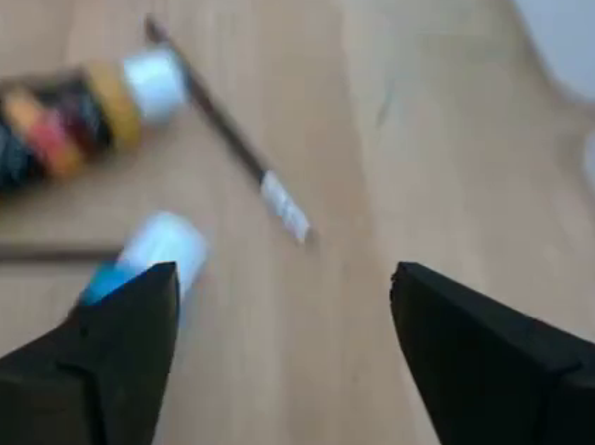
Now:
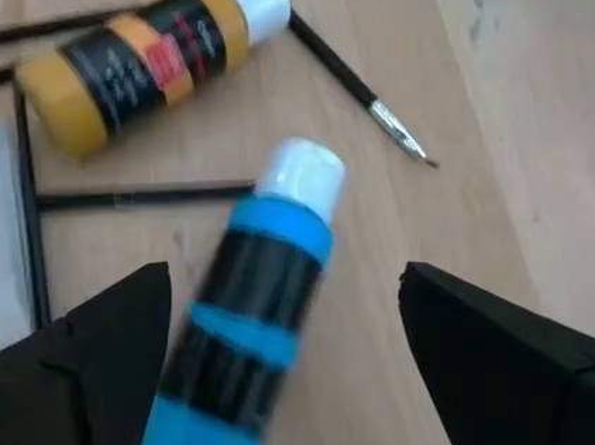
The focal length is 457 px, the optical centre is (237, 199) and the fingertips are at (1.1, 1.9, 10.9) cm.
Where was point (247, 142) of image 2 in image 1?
[137, 211]
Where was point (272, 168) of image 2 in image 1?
[137, 241]
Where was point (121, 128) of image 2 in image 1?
[8, 196]
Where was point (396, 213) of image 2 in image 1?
[271, 283]
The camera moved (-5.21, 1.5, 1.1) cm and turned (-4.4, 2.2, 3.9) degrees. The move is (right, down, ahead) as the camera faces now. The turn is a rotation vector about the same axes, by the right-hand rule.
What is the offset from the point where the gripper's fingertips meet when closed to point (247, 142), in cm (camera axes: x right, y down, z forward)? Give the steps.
Same point in image 1: (137, 211)
Lens distortion: small
Corrected for the turn = (137, 211) rotated by (4.4, -2.2, -3.9) degrees = (118, 183)
Disparity in x = 118 - 247 = -129 px
Pixels from centre = 118 - 237 = -119 px
Depth = (focal length * move right - pixels from centre * move ahead) / disparity = (457 * (-5.21) - (-119) * 1.1) / (-129) = (-2380.97 - (-130.9)) / (-129) = -2250.07 / (-129) = 17.4 cm
Right of the camera = (x - centre x) * depth / focal length = (247 - 237) * 17.4 / 457 = 0.4 cm
Down from the camera = (y - centre y) * depth / focal length = (142 - 199) * 17.4 / 457 = -2.2 cm
From the fingertips = (right, down, depth) - fingertips = (0.4, -2.2, 17.4) - (1.1, 1.9, 10.9) = (-0.7, -4.1, 6.5) cm
Between the fingers? no
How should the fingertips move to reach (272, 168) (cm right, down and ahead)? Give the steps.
Same point in image 1: (137, 241)
Lens distortion: small
Corrected for the turn = (137, 241) rotated by (4.4, -2.2, -3.9) degrees = (121, 213)
Disparity in x = 121 - 272 = -151 px
Pixels from centre = 121 - 237 = -116 px
Depth = (focal length * move right - pixels from centre * move ahead) / disparity = (457 * (-5.21) - (-116) * 1.1) / (-151) = (-2380.97 - (-127.6)) / (-151) = -2253.37 / (-151) = 14.9 cm
Right of the camera = (x - centre x) * depth / focal length = (272 - 237) * 14.9 / 457 = 1.1 cm
Down from the camera = (y - centre y) * depth / focal length = (168 - 199) * 14.9 / 457 = -1.0 cm
From the fingertips = (right, down, depth) - fingertips = (1.1, -1.0, 14.9) - (1.1, 1.9, 10.9) = (0.0, -2.9, 4.0) cm
Between the fingers? no
